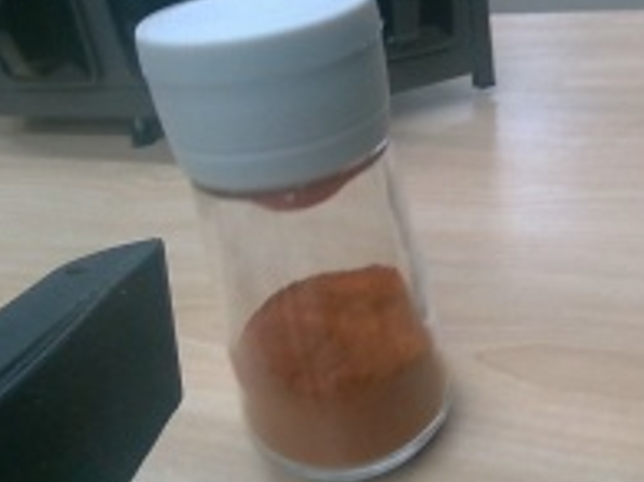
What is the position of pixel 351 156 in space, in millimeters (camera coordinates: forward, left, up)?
(173, -7, 20)

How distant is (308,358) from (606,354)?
0.118 meters

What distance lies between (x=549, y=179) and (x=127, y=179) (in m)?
0.272

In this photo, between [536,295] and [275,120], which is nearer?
[275,120]

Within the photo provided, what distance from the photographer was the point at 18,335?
0.077 meters

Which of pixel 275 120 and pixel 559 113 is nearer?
pixel 275 120

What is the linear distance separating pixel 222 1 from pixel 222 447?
0.146 m

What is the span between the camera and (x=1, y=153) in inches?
22.86

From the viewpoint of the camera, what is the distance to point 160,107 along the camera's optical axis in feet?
0.589

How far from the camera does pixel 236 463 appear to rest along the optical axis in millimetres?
247

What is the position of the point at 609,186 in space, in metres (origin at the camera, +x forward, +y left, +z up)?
(0.355, -0.149, 0.028)

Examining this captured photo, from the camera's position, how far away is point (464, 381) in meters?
0.255

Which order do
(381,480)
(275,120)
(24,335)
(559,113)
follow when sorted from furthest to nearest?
1. (559,113)
2. (381,480)
3. (275,120)
4. (24,335)

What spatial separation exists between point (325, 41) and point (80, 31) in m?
0.412

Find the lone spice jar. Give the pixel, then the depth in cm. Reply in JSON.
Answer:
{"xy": [308, 229], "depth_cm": 18.1}

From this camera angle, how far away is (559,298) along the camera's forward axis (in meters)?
0.285

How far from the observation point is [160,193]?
46.1 cm

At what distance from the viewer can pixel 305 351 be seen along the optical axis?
197 millimetres
